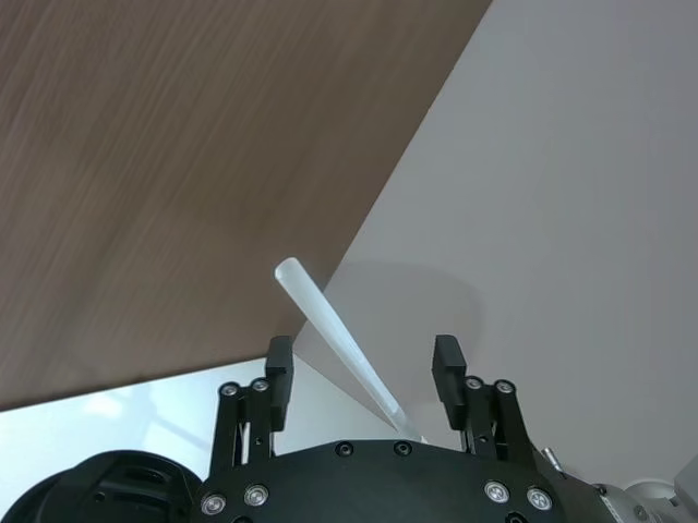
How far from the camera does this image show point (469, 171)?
66.7 cm

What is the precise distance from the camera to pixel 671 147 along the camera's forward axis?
56.2 cm

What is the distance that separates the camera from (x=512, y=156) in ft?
2.11

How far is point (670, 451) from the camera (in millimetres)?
575

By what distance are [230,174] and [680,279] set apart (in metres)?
0.58

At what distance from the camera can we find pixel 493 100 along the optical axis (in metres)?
0.65

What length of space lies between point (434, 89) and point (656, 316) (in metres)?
0.47

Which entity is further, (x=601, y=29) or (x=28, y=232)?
(x=601, y=29)

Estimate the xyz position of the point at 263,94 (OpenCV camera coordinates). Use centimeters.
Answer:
(-7.5, -15.1, 38.0)

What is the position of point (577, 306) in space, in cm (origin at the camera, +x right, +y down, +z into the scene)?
(33.0, 6.2, 61.5)

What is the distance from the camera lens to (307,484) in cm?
11.7

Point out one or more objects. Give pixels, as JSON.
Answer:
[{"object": "straw", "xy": [338, 338]}]

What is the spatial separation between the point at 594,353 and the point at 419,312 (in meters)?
0.26

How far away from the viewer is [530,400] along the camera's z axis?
639mm

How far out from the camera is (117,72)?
26.5 cm

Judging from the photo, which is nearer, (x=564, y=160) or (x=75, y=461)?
(x=75, y=461)

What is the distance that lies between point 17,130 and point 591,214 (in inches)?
25.32

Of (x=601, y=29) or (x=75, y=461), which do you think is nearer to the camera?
(x=75, y=461)
